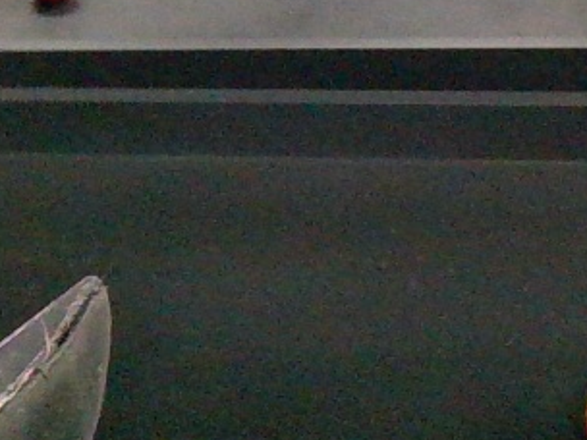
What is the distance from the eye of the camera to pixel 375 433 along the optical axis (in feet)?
1.848

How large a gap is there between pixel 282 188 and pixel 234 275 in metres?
0.129

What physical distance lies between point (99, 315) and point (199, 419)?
506 millimetres

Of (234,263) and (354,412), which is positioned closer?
(354,412)

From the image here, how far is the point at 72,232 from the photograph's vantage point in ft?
2.508

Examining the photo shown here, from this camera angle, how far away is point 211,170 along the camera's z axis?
0.825m

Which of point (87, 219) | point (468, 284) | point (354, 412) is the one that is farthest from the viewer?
point (87, 219)

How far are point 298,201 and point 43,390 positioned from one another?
2.261ft

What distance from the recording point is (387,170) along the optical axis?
0.802 m

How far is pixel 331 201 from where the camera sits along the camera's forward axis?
0.769 meters

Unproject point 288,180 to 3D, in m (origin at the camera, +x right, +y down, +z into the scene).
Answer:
(-0.004, -0.042, 0.802)

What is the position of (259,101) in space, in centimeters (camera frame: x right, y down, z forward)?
(-3.5, -12.5, 80.4)

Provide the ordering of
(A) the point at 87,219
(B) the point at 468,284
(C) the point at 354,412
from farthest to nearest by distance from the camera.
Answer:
1. (A) the point at 87,219
2. (B) the point at 468,284
3. (C) the point at 354,412

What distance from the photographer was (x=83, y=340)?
95mm

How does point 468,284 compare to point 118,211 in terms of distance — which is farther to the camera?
point 118,211

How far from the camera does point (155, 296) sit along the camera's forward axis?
69.0 centimetres

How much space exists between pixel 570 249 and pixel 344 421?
27.3 centimetres

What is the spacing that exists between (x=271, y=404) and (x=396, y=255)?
18.8cm

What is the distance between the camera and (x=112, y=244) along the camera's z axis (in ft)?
2.450

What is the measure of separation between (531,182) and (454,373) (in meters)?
0.262

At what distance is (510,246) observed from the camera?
2.298 feet

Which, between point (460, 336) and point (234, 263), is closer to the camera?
point (460, 336)

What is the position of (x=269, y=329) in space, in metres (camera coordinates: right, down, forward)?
(-0.019, 0.088, 0.649)
